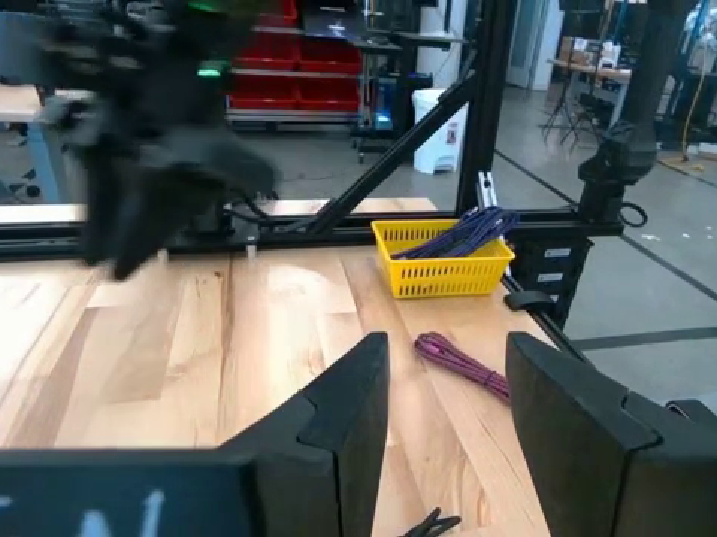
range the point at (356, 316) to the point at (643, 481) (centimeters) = 48.4
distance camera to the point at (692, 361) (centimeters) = 173.9
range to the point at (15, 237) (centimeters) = 65.1
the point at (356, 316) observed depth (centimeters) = 53.5
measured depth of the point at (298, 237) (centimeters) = 68.4
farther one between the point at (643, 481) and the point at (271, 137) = point at (271, 137)
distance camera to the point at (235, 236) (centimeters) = 66.5
